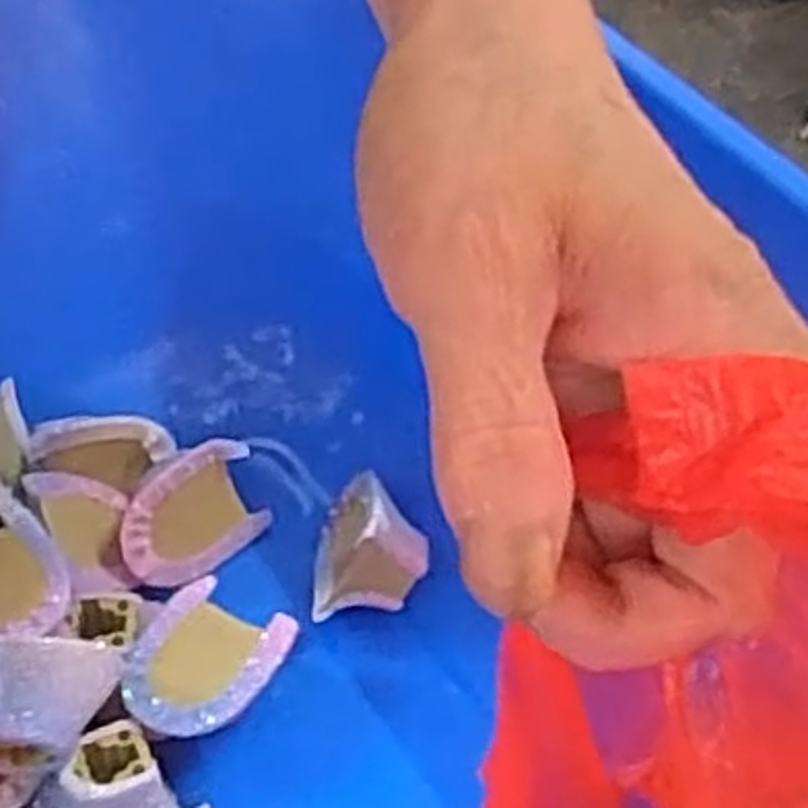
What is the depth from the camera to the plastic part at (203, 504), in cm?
45.6
